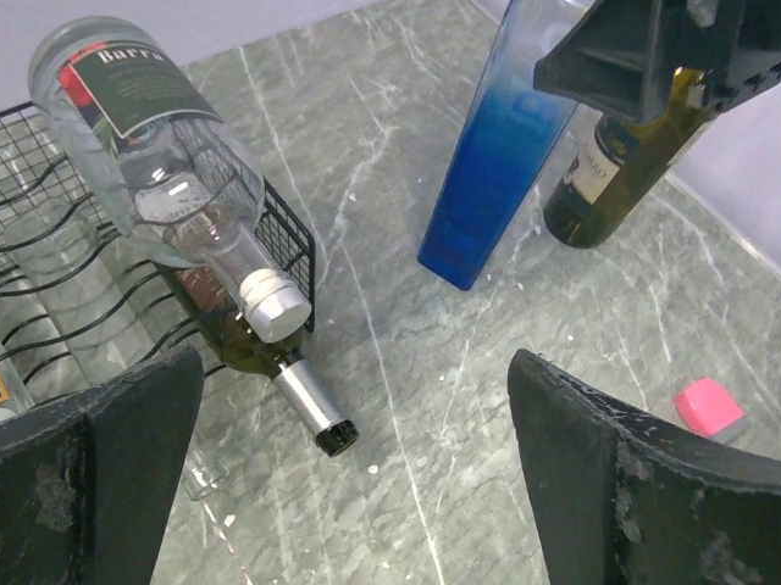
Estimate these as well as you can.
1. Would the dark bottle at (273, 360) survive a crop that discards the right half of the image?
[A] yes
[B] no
[A] yes
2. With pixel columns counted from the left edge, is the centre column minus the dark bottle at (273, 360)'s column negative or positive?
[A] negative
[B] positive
[B] positive
